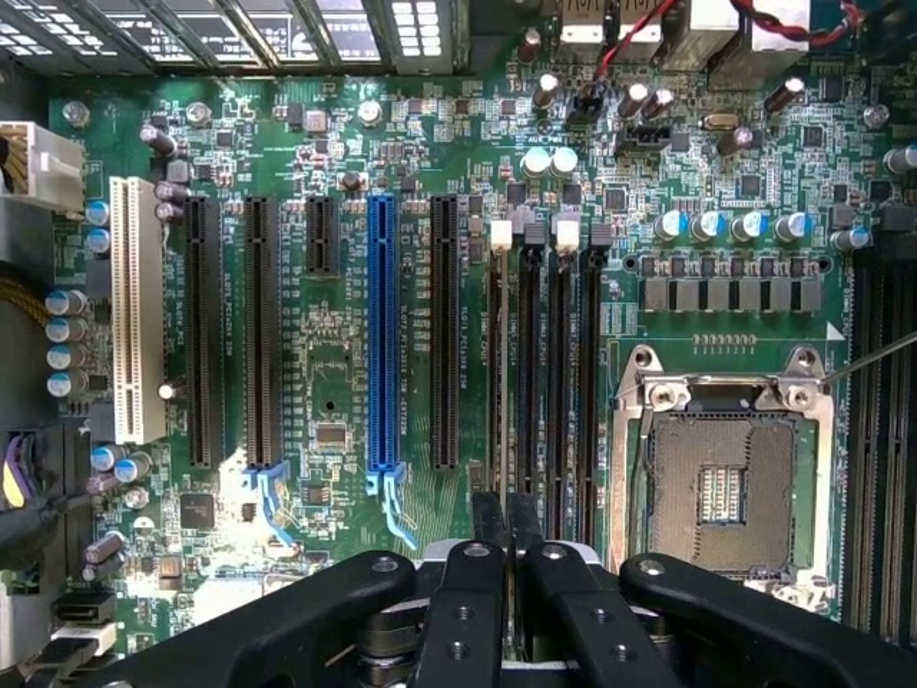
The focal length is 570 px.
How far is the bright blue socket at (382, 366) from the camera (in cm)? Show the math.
Actual size ≈ 9.1 cm
Edge pixels: (382, 194), (382, 473)
Size in pixels = 473 - 194 = 279 px
Depth = focal length · actual size / size in pixels = 570 · 9.1 / 279 = 18.6 cm
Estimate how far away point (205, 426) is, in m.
0.18
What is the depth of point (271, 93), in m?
0.19
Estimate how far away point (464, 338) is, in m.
0.19
